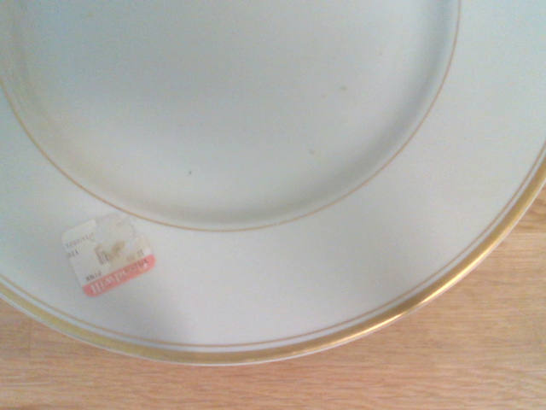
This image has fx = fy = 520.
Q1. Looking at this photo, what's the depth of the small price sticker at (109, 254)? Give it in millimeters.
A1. approx. 180mm

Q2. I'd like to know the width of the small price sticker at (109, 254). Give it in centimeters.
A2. approx. 2.5cm

